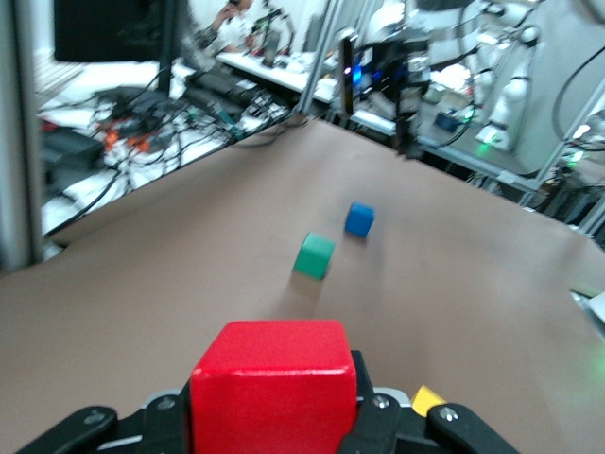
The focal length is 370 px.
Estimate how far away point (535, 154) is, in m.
2.224
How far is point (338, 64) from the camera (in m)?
0.519
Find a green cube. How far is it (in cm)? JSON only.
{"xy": [316, 251], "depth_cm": 58.2}
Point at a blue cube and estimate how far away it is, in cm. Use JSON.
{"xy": [360, 218], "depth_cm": 75.7}
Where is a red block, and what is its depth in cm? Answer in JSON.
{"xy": [274, 383], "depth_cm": 11.0}
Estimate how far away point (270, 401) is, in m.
0.110
